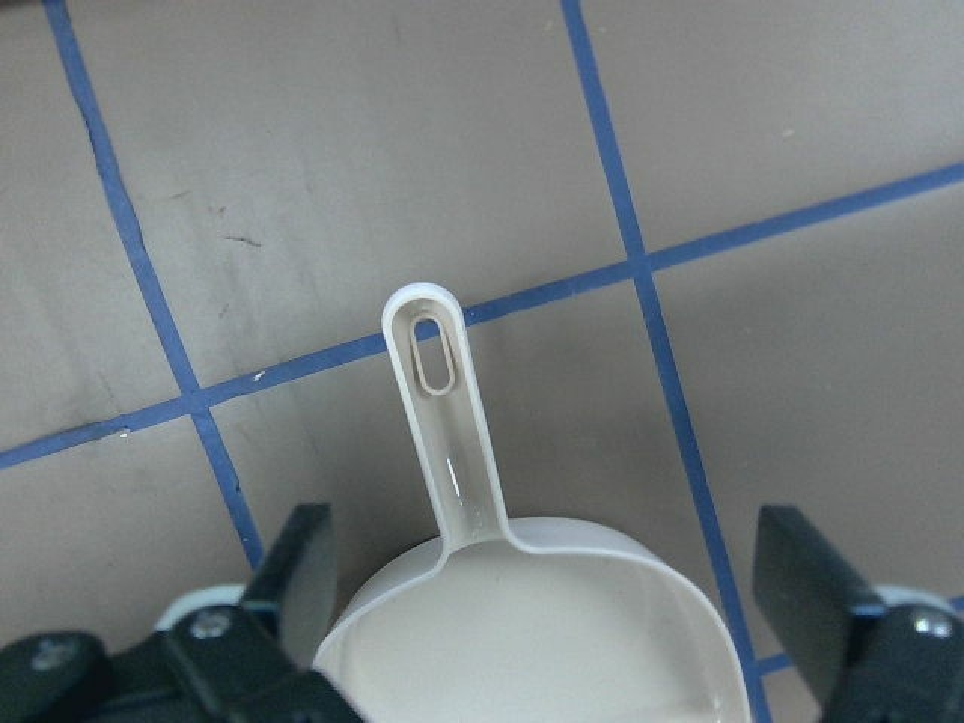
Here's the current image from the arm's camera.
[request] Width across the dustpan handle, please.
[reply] I'd say 3.8 cm.
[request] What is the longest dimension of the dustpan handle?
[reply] Approximately 13.7 cm.
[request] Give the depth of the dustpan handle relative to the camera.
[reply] Maybe 35.8 cm.
